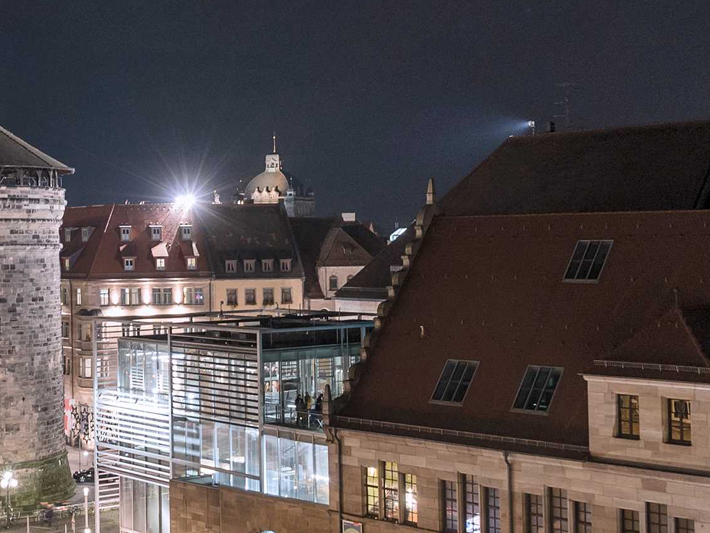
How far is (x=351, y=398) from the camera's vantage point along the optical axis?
46.0 metres

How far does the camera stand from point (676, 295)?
1452 inches

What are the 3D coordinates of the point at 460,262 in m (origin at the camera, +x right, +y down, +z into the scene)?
(4.03, -0.14, 47.68)

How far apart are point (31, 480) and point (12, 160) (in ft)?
63.5

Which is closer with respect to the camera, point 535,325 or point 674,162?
point 535,325

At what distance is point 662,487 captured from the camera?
36.1 meters

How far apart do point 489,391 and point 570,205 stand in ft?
53.0

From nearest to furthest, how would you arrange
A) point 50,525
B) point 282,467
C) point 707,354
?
point 707,354 < point 282,467 < point 50,525

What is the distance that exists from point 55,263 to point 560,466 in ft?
154

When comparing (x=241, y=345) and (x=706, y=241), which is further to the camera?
(x=241, y=345)

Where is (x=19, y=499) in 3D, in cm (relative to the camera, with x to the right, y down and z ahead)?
(-2002, 1388, 7372)

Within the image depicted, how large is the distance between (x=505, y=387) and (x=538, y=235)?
22.1ft

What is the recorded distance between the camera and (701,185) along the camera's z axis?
2032 inches

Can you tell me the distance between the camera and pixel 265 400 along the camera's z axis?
5144 cm

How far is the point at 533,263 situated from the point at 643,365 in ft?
31.7

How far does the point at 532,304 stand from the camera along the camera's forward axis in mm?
43977

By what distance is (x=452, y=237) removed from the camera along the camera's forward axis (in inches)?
1920

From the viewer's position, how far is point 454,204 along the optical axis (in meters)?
61.0

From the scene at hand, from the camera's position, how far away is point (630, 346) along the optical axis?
121ft

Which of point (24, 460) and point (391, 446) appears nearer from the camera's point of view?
point (391, 446)

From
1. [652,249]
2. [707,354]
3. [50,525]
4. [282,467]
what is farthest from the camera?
[50,525]

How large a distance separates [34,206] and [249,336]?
26109mm

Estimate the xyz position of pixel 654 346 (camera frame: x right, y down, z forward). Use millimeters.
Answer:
(8703, 2324, 36408)
